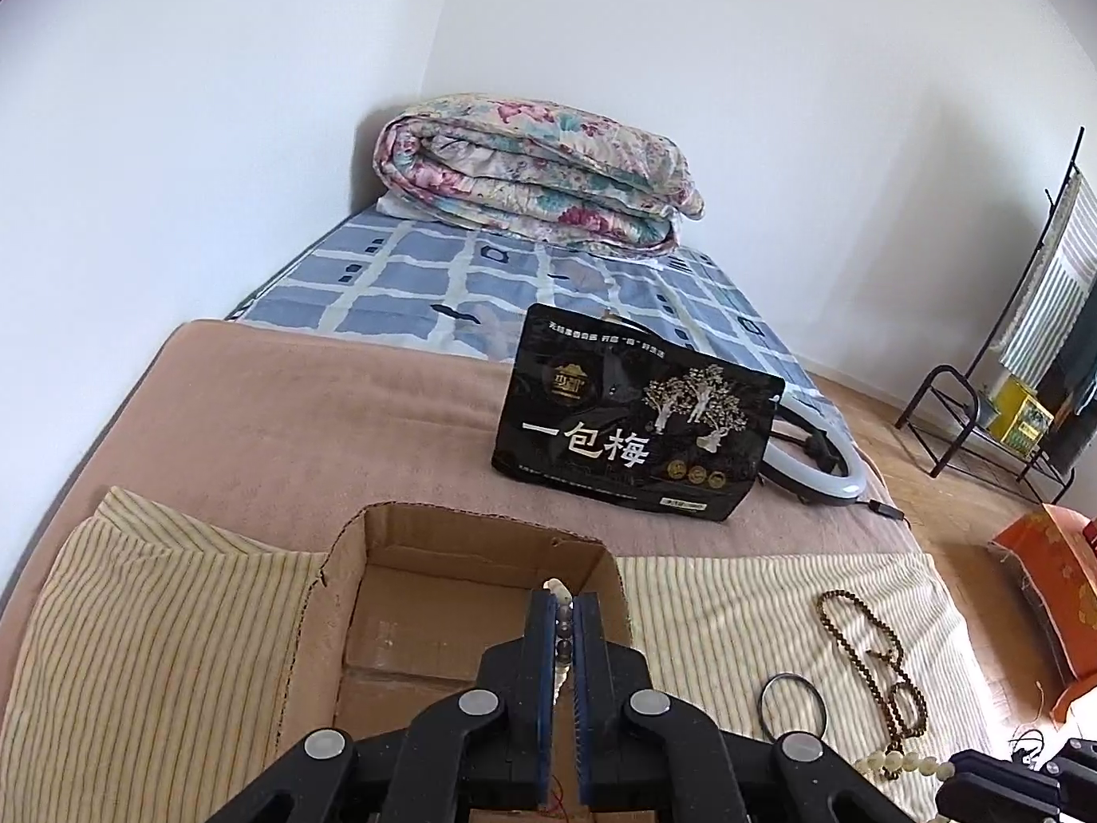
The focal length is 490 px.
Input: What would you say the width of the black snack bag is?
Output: 14.8 centimeters.
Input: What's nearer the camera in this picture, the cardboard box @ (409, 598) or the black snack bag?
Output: The cardboard box.
